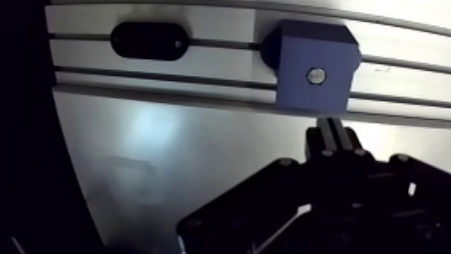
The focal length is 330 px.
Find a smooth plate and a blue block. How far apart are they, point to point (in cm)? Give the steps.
Smooth plate: pixel (195, 148), depth: about 43.5 cm
Blue block: pixel (295, 91), depth: about 32.4 cm
Difference across the image: about 14.9 cm
Depth difference = 43.5 - 32.4 = 11.1 cm
Total distance = sqrt(difference across the image^2 + depth difference^2) = sqrt(14.9^2 + 11.1^2) = 18.6 cm
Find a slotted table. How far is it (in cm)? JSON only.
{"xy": [437, 63], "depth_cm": 37.4}
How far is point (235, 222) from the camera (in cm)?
9.8
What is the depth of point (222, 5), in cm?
36.0
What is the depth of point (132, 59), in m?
0.39
